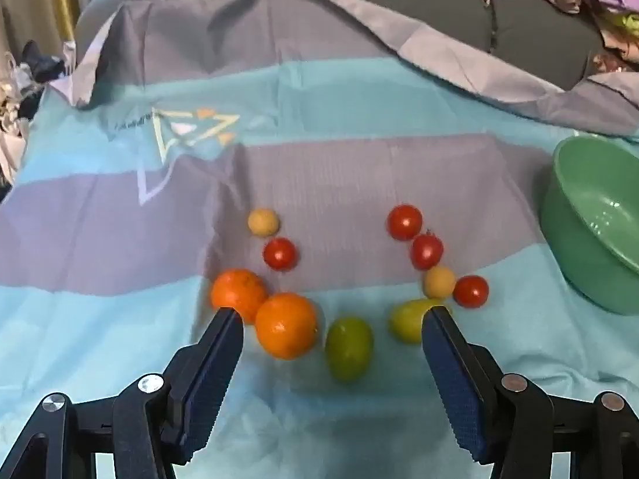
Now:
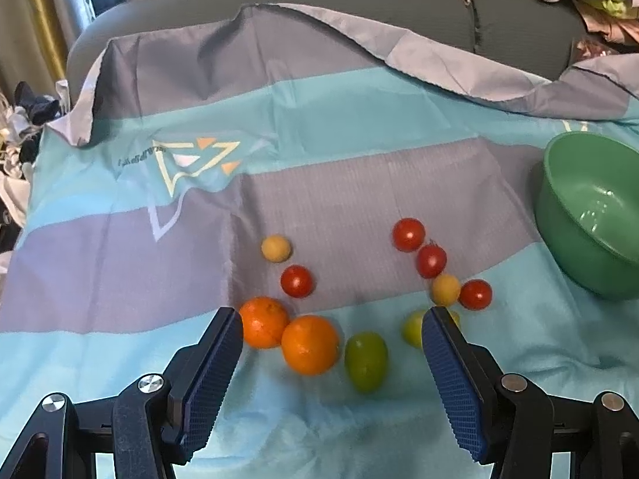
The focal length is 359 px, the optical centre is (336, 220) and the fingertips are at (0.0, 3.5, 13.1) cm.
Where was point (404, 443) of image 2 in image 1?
[382, 440]
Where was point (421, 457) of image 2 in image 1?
[395, 456]
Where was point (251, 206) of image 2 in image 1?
[242, 177]
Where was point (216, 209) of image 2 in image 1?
[205, 176]
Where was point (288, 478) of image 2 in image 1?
[245, 469]
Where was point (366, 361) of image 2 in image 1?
[350, 348]
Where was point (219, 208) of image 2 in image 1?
[209, 176]
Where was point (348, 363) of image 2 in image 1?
[329, 349]
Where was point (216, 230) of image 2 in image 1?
[202, 197]
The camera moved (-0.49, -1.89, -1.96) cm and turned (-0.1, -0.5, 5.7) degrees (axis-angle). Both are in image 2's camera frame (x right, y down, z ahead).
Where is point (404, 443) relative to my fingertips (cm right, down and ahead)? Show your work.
In image 1: (382, 440)
Lens distortion: too large to triangulate
Depth ≈ 20.3 cm
Right of the camera ≈ 4.5 cm
Down from the camera ≈ 14.9 cm
Offset = (right, down, depth) - fingertips = (4.5, 14.9, 20.3) - (0.0, 3.5, 13.1) = (4.5, 11.4, 7.2) cm
Between the fingers? no
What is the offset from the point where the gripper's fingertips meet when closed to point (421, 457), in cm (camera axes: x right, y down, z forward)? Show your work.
In image 1: (395, 456)
Lens distortion: too large to triangulate
Depth ≈ 19.7 cm
Right of the camera ≈ 5.7 cm
Down from the camera ≈ 15.8 cm
Offset = (right, down, depth) - fingertips = (5.7, 15.8, 19.7) - (0.0, 3.5, 13.1) = (5.7, 12.3, 6.6) cm
Between the fingers? no
